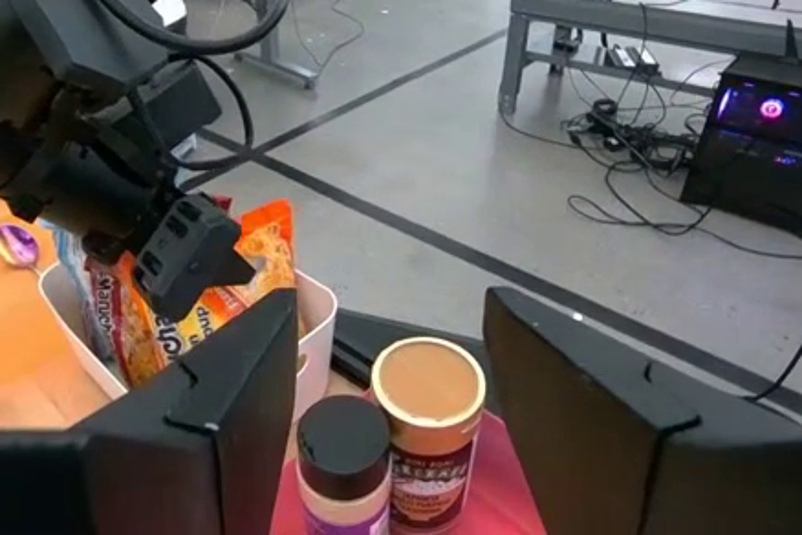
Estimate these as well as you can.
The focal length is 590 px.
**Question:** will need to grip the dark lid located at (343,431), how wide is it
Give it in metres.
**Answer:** About 0.041 m across.

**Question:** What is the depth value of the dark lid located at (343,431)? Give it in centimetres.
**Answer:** That's 28.0 cm.

